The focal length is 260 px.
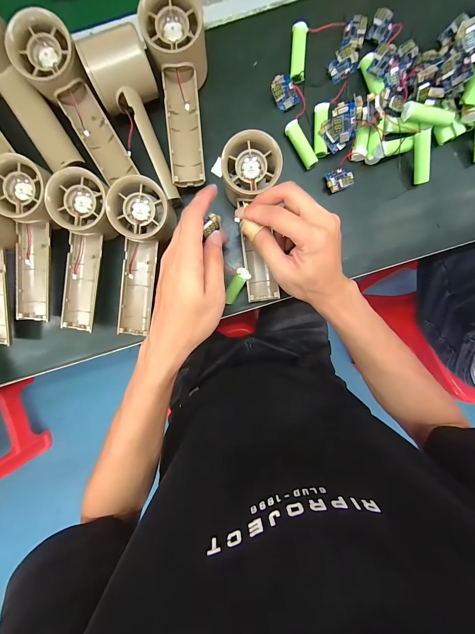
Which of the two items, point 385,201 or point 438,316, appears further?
point 438,316

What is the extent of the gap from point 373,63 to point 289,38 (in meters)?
0.091

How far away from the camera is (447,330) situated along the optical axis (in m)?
0.526

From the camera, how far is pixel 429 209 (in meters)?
0.314

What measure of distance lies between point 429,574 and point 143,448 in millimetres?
248

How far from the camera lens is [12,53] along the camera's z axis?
0.230 metres

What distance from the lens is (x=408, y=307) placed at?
2.177ft

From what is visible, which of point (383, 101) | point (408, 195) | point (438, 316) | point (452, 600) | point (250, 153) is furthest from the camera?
point (438, 316)

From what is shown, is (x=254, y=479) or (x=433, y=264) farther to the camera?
(x=433, y=264)

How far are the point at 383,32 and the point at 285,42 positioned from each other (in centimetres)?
10.5

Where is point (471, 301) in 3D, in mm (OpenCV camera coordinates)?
(431, -29, 474)

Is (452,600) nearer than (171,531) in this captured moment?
Yes

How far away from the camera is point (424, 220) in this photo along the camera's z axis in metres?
0.319

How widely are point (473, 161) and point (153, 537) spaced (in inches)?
19.61

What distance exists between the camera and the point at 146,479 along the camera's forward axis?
0.936ft

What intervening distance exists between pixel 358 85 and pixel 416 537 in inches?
17.01

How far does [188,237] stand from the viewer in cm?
21.0

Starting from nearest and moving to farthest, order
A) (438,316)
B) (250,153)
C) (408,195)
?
(250,153) < (408,195) < (438,316)

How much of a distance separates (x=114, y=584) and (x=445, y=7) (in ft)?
2.057

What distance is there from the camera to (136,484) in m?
0.277

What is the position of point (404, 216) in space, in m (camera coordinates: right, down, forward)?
(0.213, -0.128, 0.328)

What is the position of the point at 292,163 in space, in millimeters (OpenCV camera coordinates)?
(64, -177, 297)

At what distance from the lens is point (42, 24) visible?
228mm
